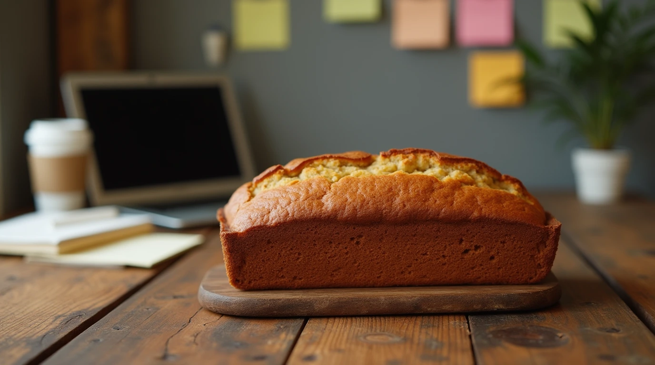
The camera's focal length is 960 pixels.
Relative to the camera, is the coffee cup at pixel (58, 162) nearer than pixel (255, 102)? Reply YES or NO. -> YES
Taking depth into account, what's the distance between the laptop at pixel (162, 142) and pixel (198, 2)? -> 0.27 m
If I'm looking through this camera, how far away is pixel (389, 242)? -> 0.93 m
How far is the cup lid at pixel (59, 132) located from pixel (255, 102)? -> 0.40 m
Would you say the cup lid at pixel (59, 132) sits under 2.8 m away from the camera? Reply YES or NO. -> YES
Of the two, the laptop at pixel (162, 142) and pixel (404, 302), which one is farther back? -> The laptop at pixel (162, 142)
